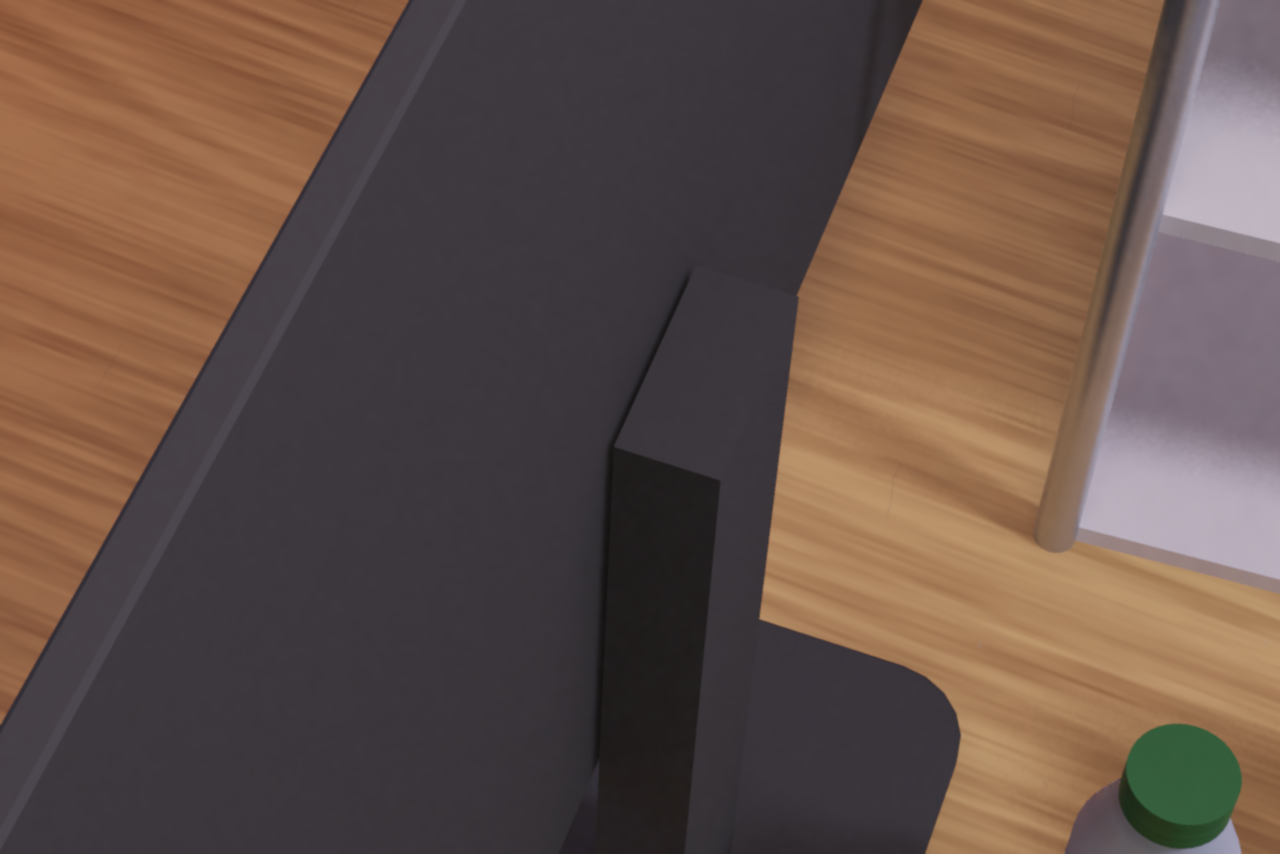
depth of the spot at [133, 476]
Answer in a sentence.
The spot at [133, 476] sits 1010 mm from the camera.

If I'm looking through this camera, how far away is the spot at [817, 743]? Answer in a sentence.
In this image, the depth of the spot at [817, 743] is roughly 948 mm.

How far away from the viewer does the spot at [1123, 468] sit? Answer in a sentence.
From the viewpoint of this photo, the spot at [1123, 468] is 1015 mm away.

Next, the distance between the spot at [817, 743] and the spot at [1267, 506]. Reply in plain English.
Straight-line distance, the spot at [817, 743] to the spot at [1267, 506]: 177 mm.

How far from the camera would you say the spot at [132, 425] is? Answer in a sentence.
Looking through the camera, the spot at [132, 425] is about 1021 mm away.

What's the z-distance of the spot at [1267, 506] from the camera? Answer in a sentence.
The image puts the spot at [1267, 506] at a depth of 1008 mm.

